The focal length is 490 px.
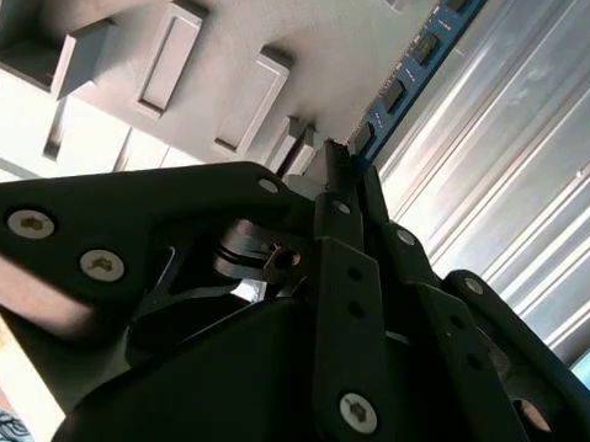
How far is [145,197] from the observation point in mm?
95

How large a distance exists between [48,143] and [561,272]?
331 millimetres

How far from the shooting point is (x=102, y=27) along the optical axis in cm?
23.4

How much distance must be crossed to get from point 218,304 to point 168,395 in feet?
0.155

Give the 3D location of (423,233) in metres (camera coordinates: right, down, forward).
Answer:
(0.081, 0.008, 0.306)

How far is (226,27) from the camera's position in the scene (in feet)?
0.785

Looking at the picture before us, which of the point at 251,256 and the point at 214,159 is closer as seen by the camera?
the point at 251,256

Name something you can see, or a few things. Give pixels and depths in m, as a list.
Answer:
- ribbed metal tabletop (557, 142): 0.270 m

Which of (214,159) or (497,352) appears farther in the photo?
(214,159)

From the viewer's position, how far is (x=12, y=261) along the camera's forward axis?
7.1cm

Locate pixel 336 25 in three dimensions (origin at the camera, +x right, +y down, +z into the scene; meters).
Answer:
(0.021, -0.096, 0.237)

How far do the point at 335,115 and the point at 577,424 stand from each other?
19.8cm

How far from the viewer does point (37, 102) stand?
27.3 cm

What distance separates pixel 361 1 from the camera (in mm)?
230

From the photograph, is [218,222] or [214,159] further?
[214,159]

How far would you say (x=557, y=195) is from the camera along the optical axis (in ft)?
0.941

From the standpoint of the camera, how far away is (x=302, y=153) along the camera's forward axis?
251 millimetres
